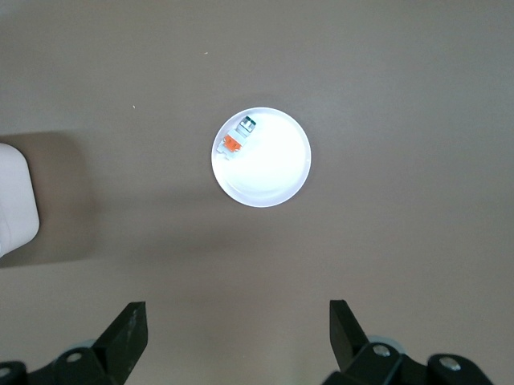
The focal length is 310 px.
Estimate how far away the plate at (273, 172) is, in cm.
57.4
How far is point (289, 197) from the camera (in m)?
0.588
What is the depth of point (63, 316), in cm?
63.9
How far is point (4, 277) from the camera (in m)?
0.627
